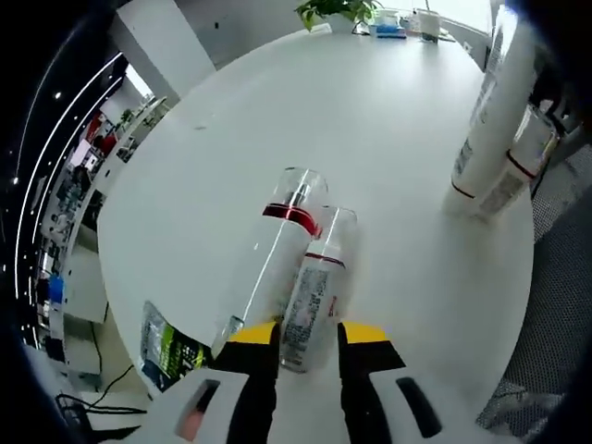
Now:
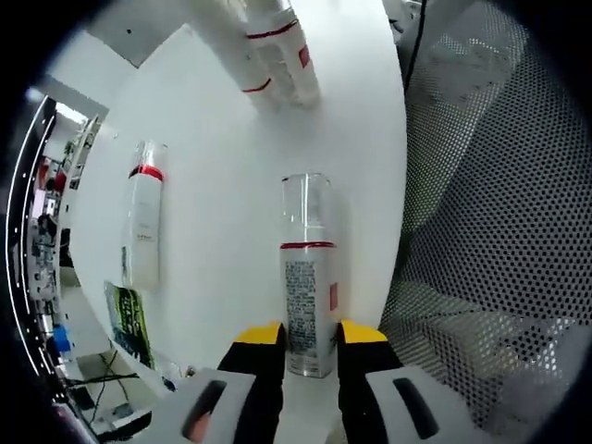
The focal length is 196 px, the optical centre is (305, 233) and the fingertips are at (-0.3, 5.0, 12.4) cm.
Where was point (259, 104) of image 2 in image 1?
[450, 203]
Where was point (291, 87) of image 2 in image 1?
[492, 211]
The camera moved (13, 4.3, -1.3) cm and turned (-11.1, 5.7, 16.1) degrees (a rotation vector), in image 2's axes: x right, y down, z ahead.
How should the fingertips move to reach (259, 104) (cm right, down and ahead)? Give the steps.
Same point in image 1: (450, 203)
Lens distortion: too large to triangulate
Depth by eye ≈ 13.9 cm
Right of the camera ≈ -4.0 cm
Down from the camera ≈ -11.2 cm
From the fingertips = (right, down, depth) - fingertips = (-4.0, -11.2, 13.9) - (-0.3, 5.0, 12.4) = (-3.7, -16.2, 1.5) cm
Between the fingers? no
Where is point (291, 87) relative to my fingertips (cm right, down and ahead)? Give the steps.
Same point in image 1: (492, 211)
Lens distortion: too large to triangulate
Depth by eye ≈ 11.9 cm
Right of the camera ≈ -1.0 cm
Down from the camera ≈ -11.2 cm
From the fingertips = (right, down, depth) - fingertips = (-1.0, -11.2, 11.9) - (-0.3, 5.0, 12.4) = (-0.7, -16.2, -0.5) cm
Between the fingers? no
